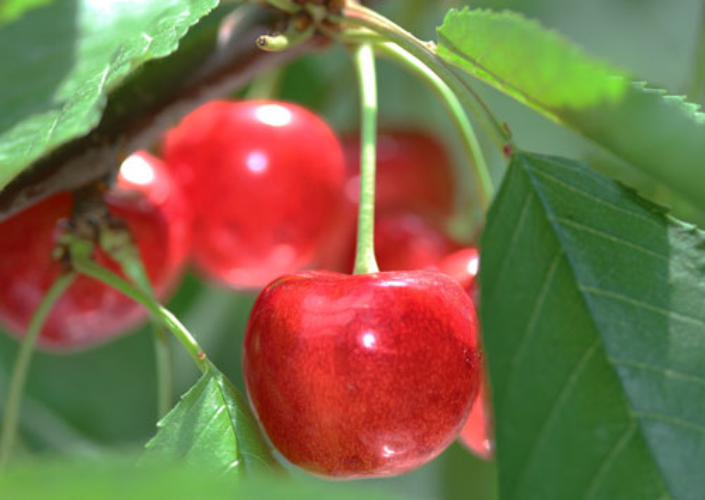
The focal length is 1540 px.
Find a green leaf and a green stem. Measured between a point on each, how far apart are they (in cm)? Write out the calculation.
Green leaf: pixel (212, 430), depth ≈ 15.6 cm
Green stem: pixel (367, 161), depth ≈ 17.7 cm
Difference in the image plane ≈ 3.3 cm
Depth difference = 17.7 - 15.6 = 2.1 cm
Total distance = √(difference in the image plane² + depth difference²) = √(3.3² + 2.1²) = 3.9 cm
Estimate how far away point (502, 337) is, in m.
0.147
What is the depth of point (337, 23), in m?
0.184
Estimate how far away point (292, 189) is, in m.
0.228
